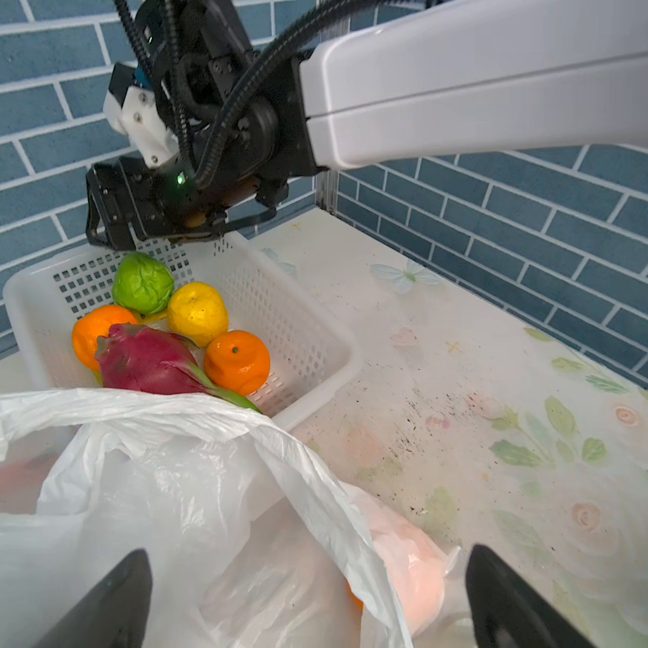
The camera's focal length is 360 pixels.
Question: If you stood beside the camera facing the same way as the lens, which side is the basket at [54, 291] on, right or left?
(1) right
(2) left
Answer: (2)

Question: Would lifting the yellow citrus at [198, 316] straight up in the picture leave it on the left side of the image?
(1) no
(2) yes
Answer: (2)

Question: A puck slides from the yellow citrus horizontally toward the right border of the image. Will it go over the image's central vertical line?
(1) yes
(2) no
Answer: (1)

